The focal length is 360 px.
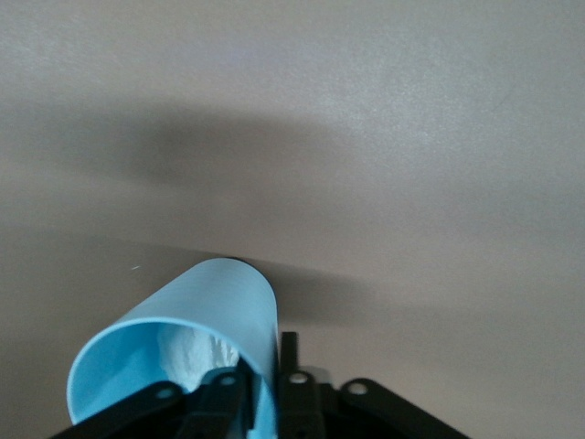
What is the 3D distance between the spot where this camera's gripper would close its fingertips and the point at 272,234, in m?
0.058

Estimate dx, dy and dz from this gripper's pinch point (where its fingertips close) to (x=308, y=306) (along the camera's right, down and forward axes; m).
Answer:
(0.019, -0.011, 0.037)

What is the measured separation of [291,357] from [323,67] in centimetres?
13.0

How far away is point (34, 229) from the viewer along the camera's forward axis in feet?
0.621

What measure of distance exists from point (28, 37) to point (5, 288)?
13.5 cm

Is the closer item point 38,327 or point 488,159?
point 488,159

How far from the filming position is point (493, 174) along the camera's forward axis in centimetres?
17.9

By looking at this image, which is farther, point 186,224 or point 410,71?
point 186,224

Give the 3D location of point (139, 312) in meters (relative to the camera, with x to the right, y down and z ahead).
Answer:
(-0.055, 0.033, 0.125)

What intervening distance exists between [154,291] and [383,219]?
0.132m

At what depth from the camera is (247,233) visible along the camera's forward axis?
0.620 feet

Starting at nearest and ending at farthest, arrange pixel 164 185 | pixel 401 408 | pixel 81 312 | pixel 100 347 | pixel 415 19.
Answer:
pixel 401 408 < pixel 100 347 < pixel 415 19 < pixel 164 185 < pixel 81 312

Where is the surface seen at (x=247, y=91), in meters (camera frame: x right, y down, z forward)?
(-0.023, -0.062, 0.170)

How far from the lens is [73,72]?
16.8 centimetres

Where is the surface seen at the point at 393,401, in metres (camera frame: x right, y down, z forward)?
(0.029, 0.053, 0.104)

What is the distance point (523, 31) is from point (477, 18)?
0.022 m

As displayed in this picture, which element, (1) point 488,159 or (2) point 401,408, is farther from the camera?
(1) point 488,159

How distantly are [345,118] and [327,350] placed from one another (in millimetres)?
132

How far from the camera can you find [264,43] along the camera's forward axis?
0.164 metres

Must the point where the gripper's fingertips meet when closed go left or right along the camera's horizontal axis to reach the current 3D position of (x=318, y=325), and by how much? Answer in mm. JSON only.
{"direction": "right", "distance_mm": 25}

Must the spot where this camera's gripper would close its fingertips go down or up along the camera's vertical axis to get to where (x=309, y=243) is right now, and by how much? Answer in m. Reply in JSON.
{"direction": "up", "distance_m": 0.048}

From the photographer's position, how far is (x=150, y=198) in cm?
18.4

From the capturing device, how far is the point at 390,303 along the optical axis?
199mm

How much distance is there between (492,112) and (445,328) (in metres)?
0.121

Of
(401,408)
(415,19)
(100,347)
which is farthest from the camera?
(415,19)

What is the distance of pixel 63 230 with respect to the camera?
189 millimetres

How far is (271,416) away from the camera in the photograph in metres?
0.142
